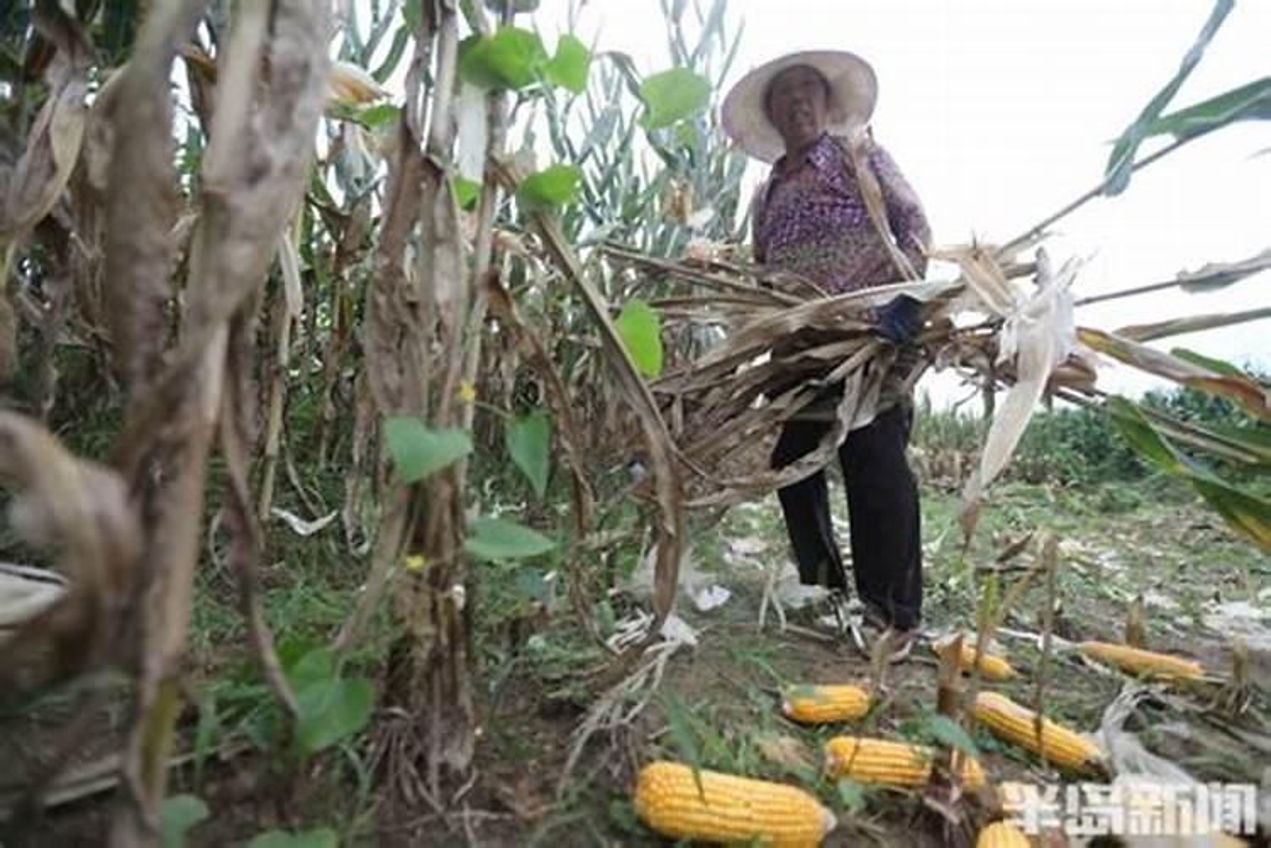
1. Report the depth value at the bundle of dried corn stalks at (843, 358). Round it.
The bundle of dried corn stalks at (843, 358) sits about 2.3 m away.
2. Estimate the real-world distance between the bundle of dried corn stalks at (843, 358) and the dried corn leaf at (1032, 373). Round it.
0.6 m
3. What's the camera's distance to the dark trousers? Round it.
That's 2.5 m.
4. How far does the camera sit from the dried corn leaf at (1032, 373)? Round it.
I'd say 1.7 m.
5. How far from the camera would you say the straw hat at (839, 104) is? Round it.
I'd say 2.8 m.
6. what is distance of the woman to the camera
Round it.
2.6 m, roughly.
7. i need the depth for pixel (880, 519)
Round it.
Roughly 2.5 m from the viewpoint.
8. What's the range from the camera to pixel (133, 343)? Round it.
Around 1.0 m.
